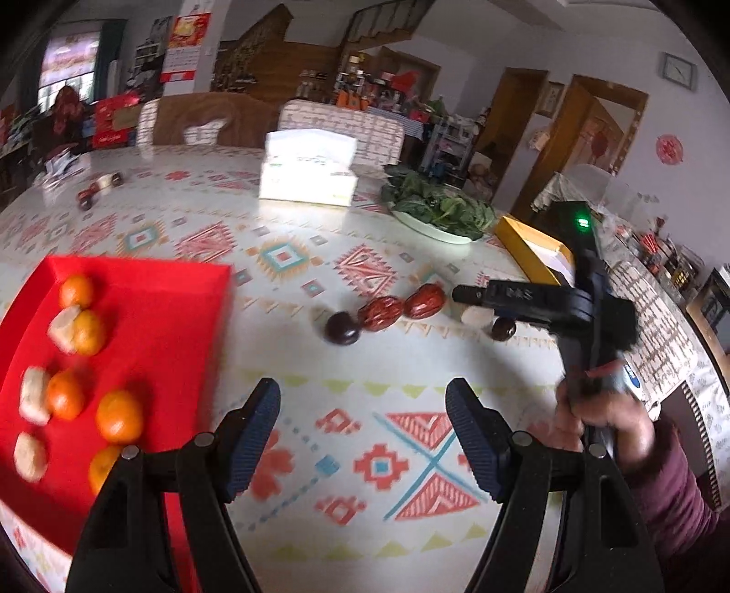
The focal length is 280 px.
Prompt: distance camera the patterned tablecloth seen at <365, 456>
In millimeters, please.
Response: 165

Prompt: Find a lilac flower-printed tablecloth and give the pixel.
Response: not found

